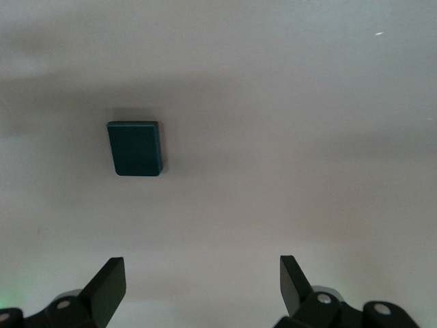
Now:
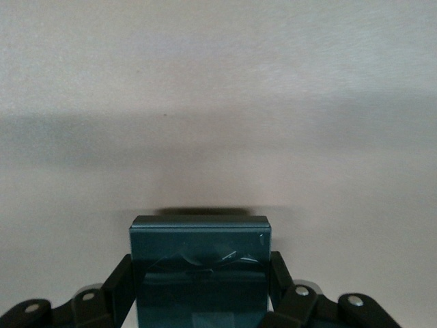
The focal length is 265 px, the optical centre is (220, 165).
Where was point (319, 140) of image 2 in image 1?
[184, 91]
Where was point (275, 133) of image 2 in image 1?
[166, 89]
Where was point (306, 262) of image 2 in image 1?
[189, 143]
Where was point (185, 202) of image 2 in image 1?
[136, 119]
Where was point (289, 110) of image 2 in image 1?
[169, 79]
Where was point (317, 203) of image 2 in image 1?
[188, 117]
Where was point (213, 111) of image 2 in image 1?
[140, 81]
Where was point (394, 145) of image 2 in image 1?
[215, 91]
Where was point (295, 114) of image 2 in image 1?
[172, 81]
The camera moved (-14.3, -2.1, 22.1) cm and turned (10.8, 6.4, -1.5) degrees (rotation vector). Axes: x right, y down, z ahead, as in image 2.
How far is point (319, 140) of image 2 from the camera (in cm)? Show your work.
In image 1: (184, 91)
Lens distortion: small
Corrected for the turn = (184, 91) rotated by (-10.8, -6.4, 1.5) degrees = (156, 141)
Shift in x = 156 - 319 = -163 px
Pixels from centre = 156 - 220 = -64 px
Depth = (focal length * move right - pixels from centre * move ahead) / shift = (265 * (-14.3) - (-64) * 22.1) / (-163) = (-3789.5 - (-1414.4)) / (-163) = -2375.1 / (-163) = 14.6 cm
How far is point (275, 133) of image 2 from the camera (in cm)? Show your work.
In image 1: (166, 89)
Lens distortion: small
Corrected for the turn = (166, 89) rotated by (-10.8, -6.4, 1.5) degrees = (138, 138)
Shift in x = 138 - 275 = -137 px
Pixels from centre = 138 - 220 = -82 px
Depth = (focal length * move right - pixels from centre * move ahead) / shift = (265 * (-14.3) - (-82) * 22.1) / (-137) = (-3789.5 - (-1812.2)) / (-137) = -1977.3 / (-137) = 14.4 cm
